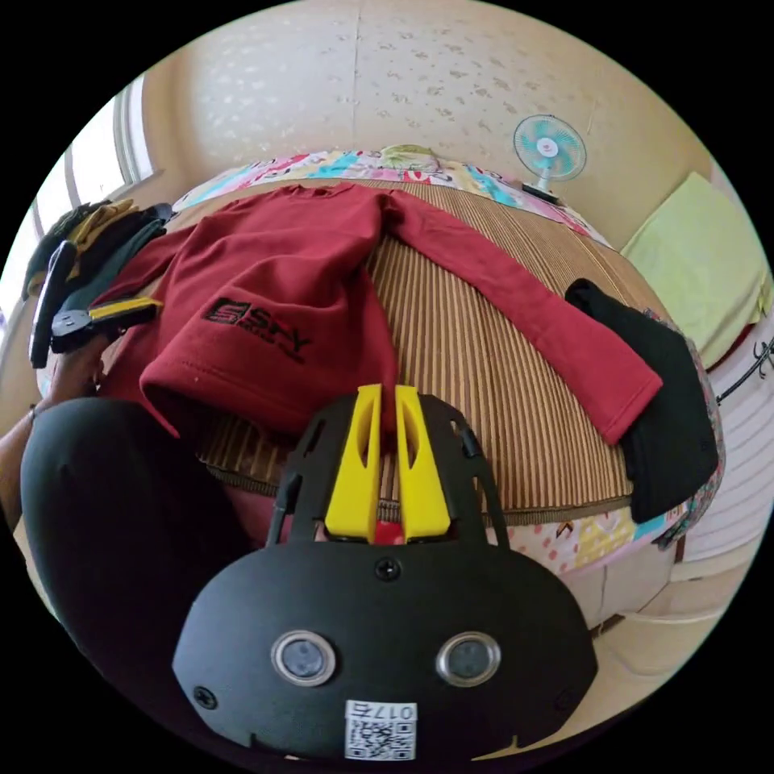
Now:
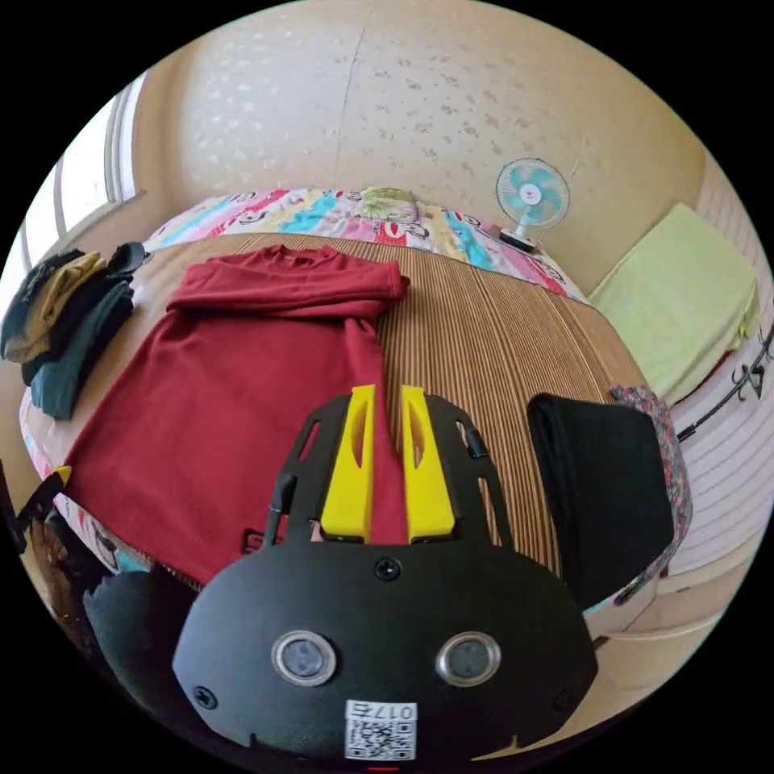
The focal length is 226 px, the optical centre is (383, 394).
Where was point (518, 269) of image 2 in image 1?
[543, 211]
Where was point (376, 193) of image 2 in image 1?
[397, 148]
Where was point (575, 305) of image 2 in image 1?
[602, 247]
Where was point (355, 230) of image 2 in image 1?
[380, 175]
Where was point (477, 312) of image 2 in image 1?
[506, 229]
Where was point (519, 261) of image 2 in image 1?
[544, 206]
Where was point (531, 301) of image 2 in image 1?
[557, 233]
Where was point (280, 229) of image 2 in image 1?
[307, 177]
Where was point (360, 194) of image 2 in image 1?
[381, 152]
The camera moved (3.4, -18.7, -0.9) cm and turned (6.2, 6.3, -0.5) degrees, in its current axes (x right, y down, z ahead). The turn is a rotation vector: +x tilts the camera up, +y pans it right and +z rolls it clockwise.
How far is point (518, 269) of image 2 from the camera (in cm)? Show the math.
In image 1: (543, 211)
Lens distortion: too large to triangulate
Depth by eye ~ 91.9 cm
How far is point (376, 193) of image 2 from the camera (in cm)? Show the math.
In image 1: (397, 148)
Lens distortion: too large to triangulate
Depth by eye ~ 110.4 cm
